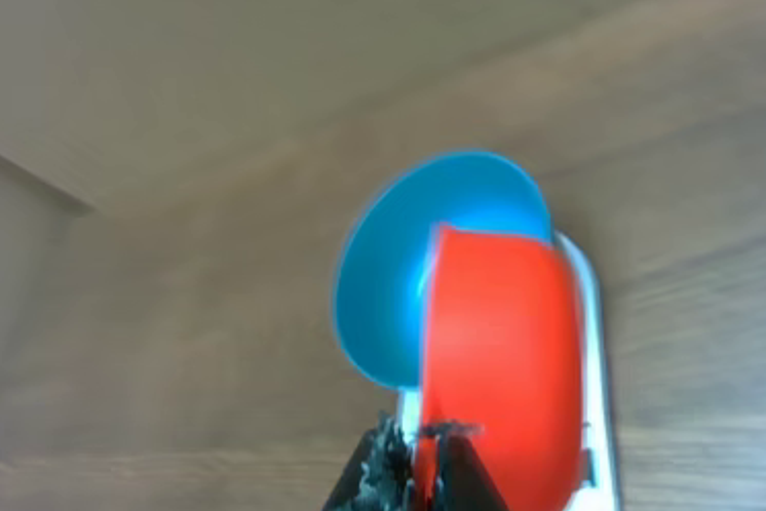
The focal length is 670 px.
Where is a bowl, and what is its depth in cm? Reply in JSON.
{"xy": [469, 191], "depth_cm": 49.1}
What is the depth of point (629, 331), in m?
0.450
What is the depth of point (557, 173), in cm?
54.6
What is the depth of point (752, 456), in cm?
37.4
